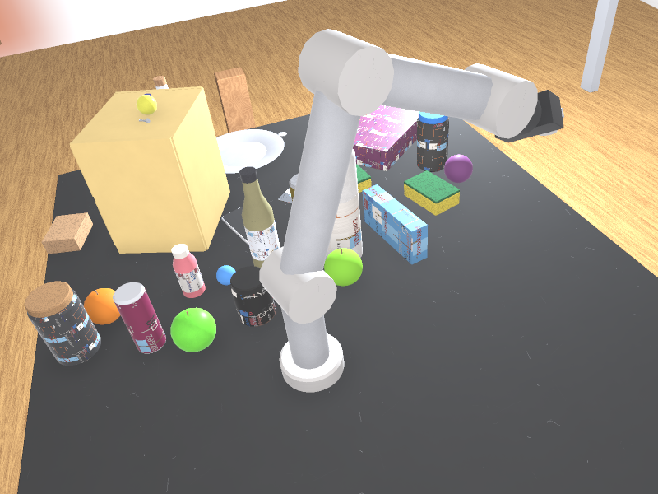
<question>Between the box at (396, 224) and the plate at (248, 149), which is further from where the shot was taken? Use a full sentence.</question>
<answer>Comparing the plate at (248, 149) with the box at (396, 224), the object at greater depth is the plate.</answer>
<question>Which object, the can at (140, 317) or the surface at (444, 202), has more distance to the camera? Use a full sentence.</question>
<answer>Of the can at (140, 317) and the surface at (444, 202), the one sitting further away is the surface at (444, 202).</answer>
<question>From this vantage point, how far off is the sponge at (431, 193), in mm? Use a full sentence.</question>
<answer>Measured from the camera, the sponge at (431, 193) is 1203 millimetres away.</answer>
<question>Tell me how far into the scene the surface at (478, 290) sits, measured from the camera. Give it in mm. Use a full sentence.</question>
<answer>By my estimate, the surface at (478, 290) is 1014 millimetres from the camera.</answer>
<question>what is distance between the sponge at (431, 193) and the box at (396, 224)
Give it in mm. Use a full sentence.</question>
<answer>The Euclidean distance from the sponge at (431, 193) to the box at (396, 224) measures 174 millimetres.</answer>
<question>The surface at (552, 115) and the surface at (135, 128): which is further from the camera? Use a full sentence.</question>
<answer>Out of the surface at (552, 115) and the surface at (135, 128), the one further from the camera is the surface at (135, 128).</answer>
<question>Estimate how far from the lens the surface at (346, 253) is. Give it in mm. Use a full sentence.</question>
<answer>From the lens, the surface at (346, 253) is about 1028 millimetres away.</answer>
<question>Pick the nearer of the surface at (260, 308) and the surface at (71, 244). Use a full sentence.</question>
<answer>In the depth comparison of the surface at (260, 308) and the surface at (71, 244), the closer one is the surface at (260, 308).</answer>
